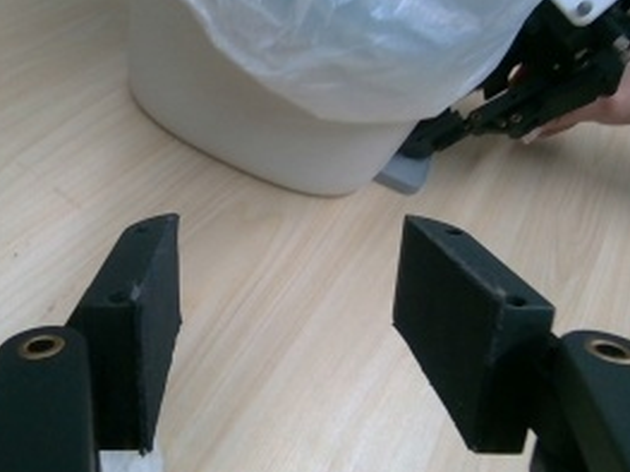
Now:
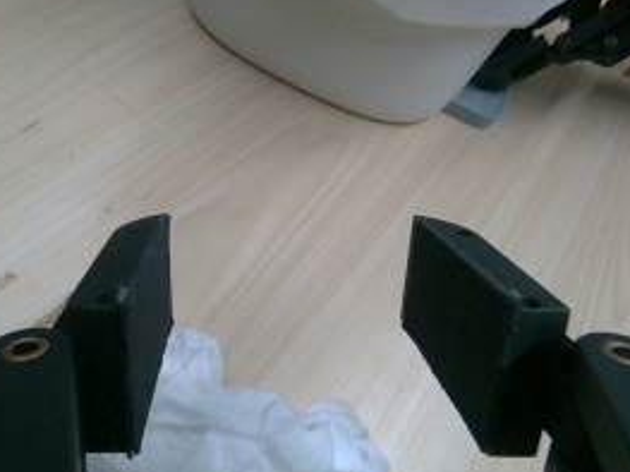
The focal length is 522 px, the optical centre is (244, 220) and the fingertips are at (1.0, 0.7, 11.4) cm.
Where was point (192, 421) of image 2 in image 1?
out of view
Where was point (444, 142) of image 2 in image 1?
[375, 211]
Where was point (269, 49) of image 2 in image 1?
[206, 133]
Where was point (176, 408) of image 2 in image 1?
out of view
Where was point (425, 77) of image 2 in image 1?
[350, 157]
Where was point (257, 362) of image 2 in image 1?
[197, 453]
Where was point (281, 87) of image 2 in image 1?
[219, 167]
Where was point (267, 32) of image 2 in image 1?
[202, 119]
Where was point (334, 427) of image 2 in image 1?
out of view
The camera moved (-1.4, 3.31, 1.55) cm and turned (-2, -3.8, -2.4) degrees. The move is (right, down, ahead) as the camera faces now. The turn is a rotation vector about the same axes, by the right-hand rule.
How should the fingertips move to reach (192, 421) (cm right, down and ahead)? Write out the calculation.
In image 1: out of view, so can't triangulate
Depth by eye ≈ 17.4 cm
Right of the camera = (x − centre x) × depth / focal length = (192 − 244) × 17.4 / 522 = -1.7 cm
Down from the camera = (y − centre y) × depth / focal length = (421 − 220) × 17.4 / 522 = 6.7 cm
Offset = (right, down, depth) − fingertips = (-1.7, 6.7, 17.4) − (1.0, 0.7, 11.4) = (-2.7, 6.0, 6.0) cm
Is that point where the fingertips would close? no
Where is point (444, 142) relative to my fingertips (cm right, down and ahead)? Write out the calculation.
In image 1: (375, 211)
Lens distortion: small
Without the rotation = (375, 211) rotated by (2, 3.8, 2.4) degrees = (413, 199)
Disparity in y = 199 − 142 = 57 px
Pixels from centre = 199 − 220 = -21 px
Depth = (focal length × move down − pixels from centre × move ahead) / disparity = (522 × 3.31 − (-21) × 1.55) / 57 = (1727.82 − (-32.55)) / 57 = 1760.37 / 57 = 30.9 cm
Right of the camera = (x − centre x) × depth / focal length = (444 − 244) × 30.9 / 522 = 11.8 cm
Down from the camera = (y − centre y) × depth / focal length = (142 − 220) × 30.9 / 522 = -4.6 cm
Offset = (right, down, depth) − fingertips = (11.8, -4.6, 30.9) − (1.0, 0.7, 11.4) = (10.8, -5.3, 19.5) cm
Is that point where the fingertips would close? no
